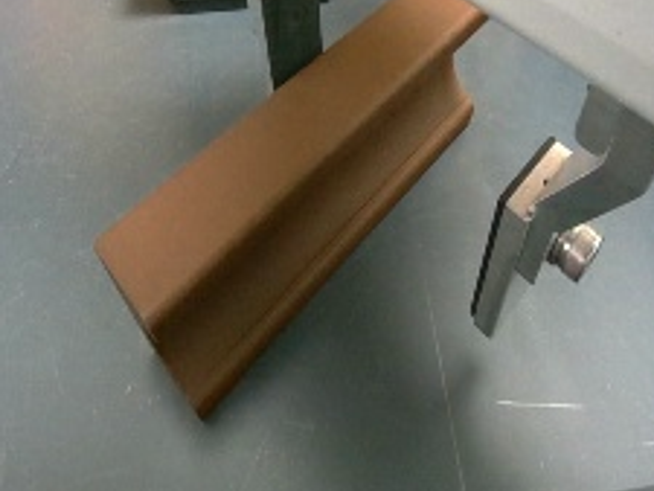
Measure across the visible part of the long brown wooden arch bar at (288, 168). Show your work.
Actual size: about 5.7 cm
Edge pixels: (238, 123), (364, 235)
Size in the image = sqrt((364 - 238)^2 + (235 - 123)^2) = 169 px
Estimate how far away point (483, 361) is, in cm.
15.9
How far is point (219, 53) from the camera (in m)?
0.226
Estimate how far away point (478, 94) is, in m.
0.218
